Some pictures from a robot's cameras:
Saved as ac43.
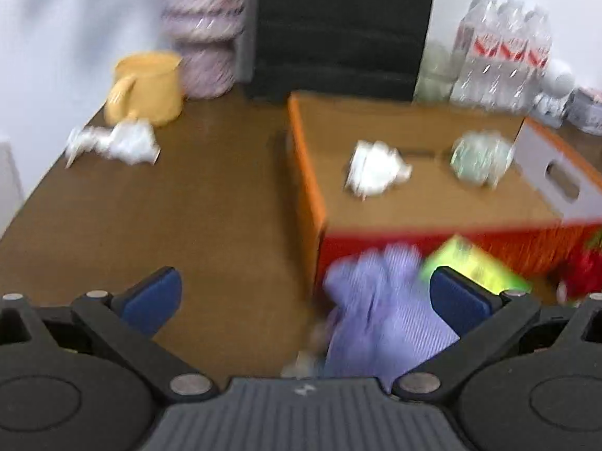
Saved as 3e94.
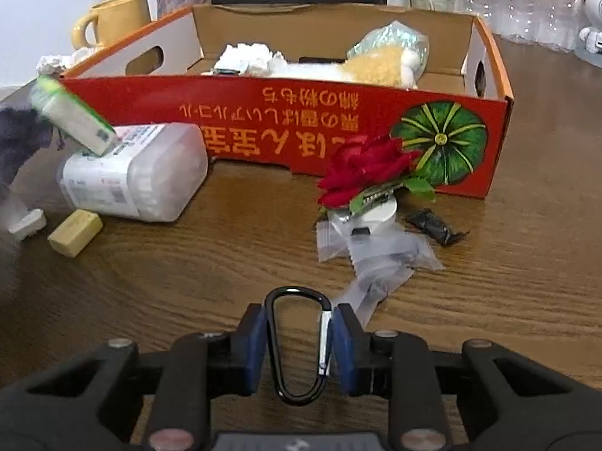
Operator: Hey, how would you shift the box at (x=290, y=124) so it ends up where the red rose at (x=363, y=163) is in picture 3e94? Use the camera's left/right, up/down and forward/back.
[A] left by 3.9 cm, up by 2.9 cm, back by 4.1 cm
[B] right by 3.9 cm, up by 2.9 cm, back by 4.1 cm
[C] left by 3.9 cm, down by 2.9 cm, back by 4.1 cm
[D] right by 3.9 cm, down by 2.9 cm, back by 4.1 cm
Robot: D
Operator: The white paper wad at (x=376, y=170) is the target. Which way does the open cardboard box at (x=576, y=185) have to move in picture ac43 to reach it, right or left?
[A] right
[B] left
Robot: B
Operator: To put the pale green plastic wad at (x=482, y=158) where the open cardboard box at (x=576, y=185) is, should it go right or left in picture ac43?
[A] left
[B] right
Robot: B
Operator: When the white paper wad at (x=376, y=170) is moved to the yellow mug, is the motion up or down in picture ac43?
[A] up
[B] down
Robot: A
